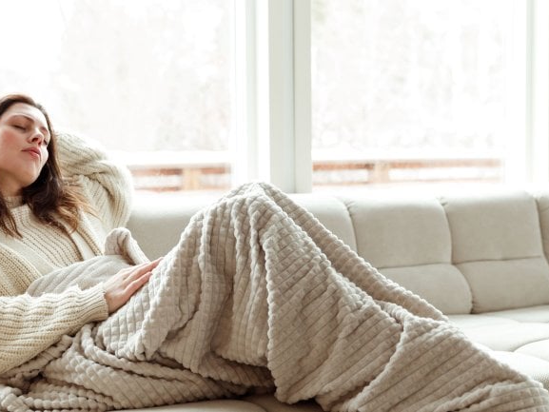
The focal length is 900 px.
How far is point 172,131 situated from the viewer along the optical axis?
336cm

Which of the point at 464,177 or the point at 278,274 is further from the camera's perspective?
the point at 464,177

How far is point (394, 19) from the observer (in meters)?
3.77

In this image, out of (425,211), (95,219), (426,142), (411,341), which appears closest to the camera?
(411,341)

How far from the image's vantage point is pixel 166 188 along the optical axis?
336cm

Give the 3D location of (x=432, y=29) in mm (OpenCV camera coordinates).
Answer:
(686, -764, 3881)

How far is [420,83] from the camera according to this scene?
12.7 feet

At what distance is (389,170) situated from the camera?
3812mm

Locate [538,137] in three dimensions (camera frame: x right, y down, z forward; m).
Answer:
(1.21, -0.31, 4.09)

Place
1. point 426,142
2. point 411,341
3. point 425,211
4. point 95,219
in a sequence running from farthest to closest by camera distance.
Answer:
point 426,142, point 425,211, point 95,219, point 411,341

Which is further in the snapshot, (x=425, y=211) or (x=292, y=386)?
(x=425, y=211)

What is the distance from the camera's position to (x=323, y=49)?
11.8ft

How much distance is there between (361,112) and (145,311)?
6.36 feet

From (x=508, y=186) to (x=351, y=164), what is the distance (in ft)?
2.10

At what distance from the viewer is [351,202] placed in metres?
3.12

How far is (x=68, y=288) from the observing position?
7.01 ft

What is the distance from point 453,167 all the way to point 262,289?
2.26 meters

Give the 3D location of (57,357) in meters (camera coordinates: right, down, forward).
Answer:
(-0.49, 0.34, 2.02)

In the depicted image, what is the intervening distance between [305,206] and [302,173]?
47cm

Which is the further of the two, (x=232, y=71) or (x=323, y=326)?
(x=232, y=71)

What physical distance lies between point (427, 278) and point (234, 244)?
4.23 feet

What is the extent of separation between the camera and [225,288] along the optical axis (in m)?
2.00

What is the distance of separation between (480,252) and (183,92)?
126 centimetres
